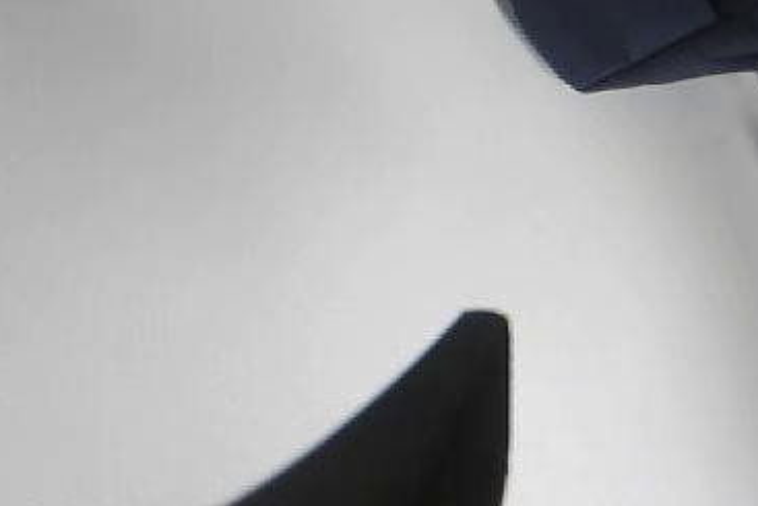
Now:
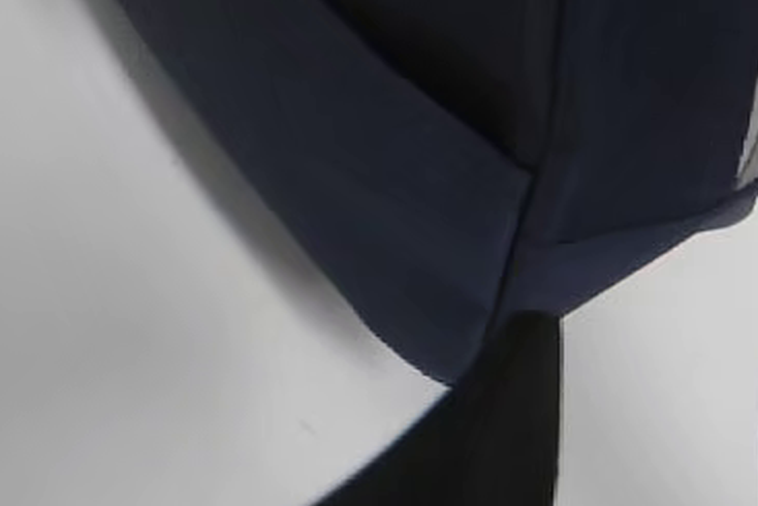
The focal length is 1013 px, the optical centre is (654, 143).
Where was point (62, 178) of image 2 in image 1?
out of view
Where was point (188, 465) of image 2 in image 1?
[403, 93]
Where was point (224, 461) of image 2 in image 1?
[429, 97]
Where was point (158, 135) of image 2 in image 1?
out of view
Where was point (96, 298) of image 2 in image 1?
out of view
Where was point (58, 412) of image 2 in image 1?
[311, 28]
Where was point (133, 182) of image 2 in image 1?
out of view
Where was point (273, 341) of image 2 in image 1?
[479, 11]
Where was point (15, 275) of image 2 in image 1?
out of view
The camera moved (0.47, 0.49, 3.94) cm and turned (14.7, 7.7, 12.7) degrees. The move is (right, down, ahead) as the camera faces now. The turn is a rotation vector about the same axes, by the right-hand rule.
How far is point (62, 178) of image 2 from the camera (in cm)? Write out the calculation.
Same point in image 1: out of view, so can't triangulate
Depth by eye ≈ 27.9 cm
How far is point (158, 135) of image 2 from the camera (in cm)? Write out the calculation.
Same point in image 1: out of view, so can't triangulate
Depth by eye ≈ 29.0 cm
